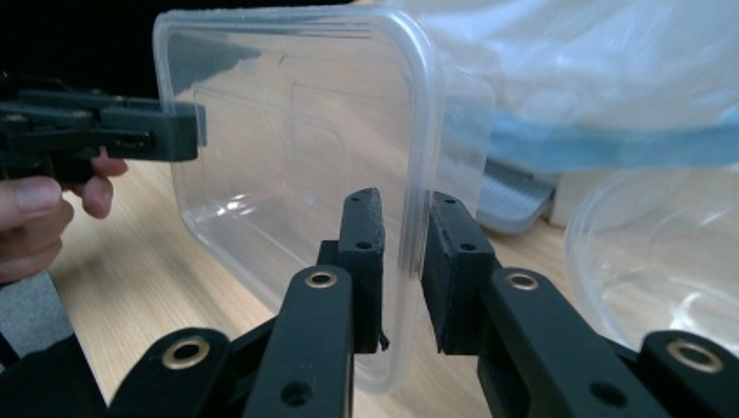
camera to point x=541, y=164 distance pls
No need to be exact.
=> 0.17 m
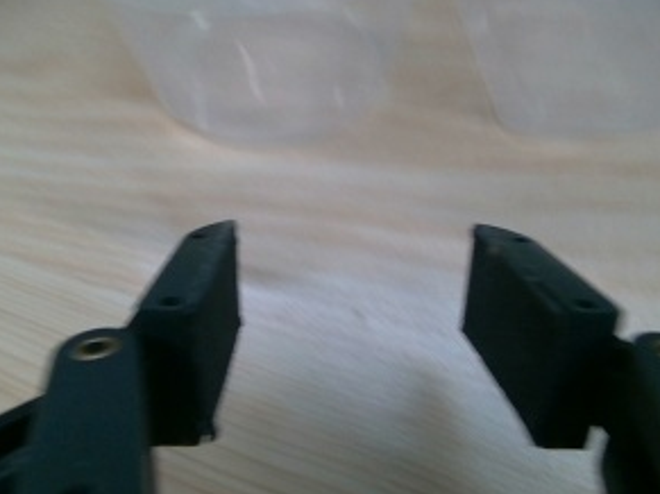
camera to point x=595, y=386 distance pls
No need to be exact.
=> 0.07 m
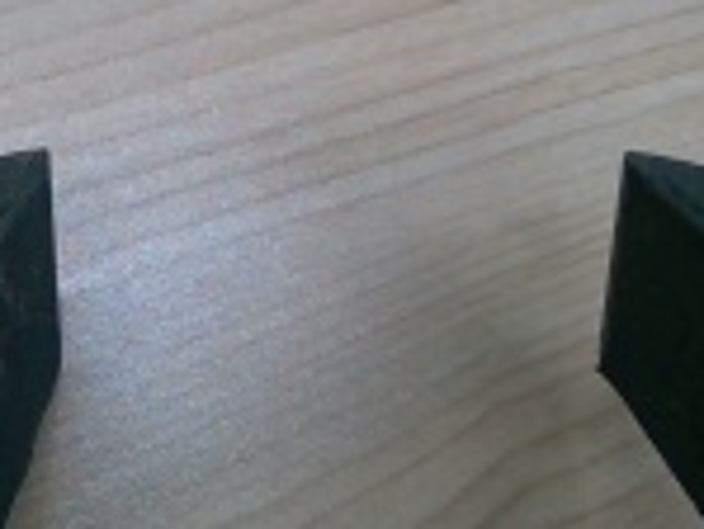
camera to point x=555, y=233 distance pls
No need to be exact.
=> 0.12 m
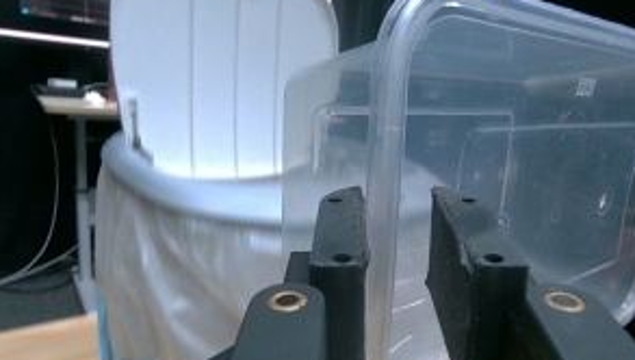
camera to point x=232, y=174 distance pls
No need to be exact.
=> 0.35 m
